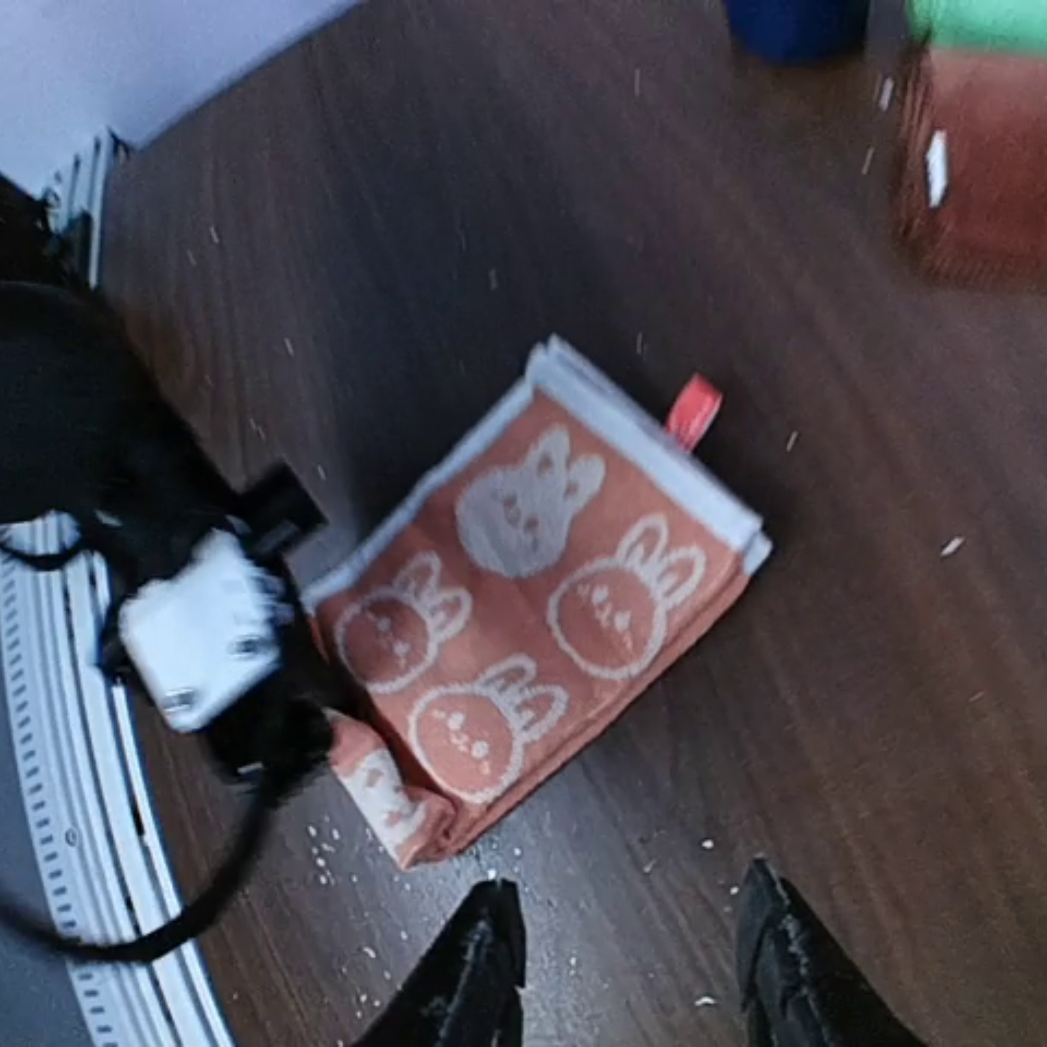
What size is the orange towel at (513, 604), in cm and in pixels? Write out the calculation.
Real size ≈ 19.0 cm
Endpoints: (344, 783), (668, 441)
Size in the image = sqrt((668 - 344)^2 + (783 - 441)^2) = 471 px
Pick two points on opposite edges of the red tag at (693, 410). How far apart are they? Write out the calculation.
Real size ≈ 2.6 cm
Endpoints: (676, 437), (711, 384)
Size in the image = sqrt((711 - 676)^2 + (437 - 384)^2) = 64 px
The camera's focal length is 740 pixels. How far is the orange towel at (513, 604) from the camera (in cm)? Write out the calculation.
Distance from the camera = focal length * real size / size in the image = 740 * 19.0 / 471 = 29.9 cm
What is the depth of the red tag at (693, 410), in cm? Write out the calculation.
Distance from the camera = focal length * real size / size in the image = 740 * 2.6 / 64 = 30.1 cm
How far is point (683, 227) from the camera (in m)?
0.342
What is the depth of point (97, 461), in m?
0.145
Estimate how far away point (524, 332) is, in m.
0.344
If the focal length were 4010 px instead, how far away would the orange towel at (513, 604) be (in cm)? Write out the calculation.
Distance from the camera = focal length * real size / size in the image = 4010 * 19.0 / 471 = 161.8 cm
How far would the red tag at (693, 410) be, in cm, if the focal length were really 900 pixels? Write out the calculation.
Distance from the camera = focal length * real size / size in the image = 900 * 2.6 / 64 = 36.6 cm
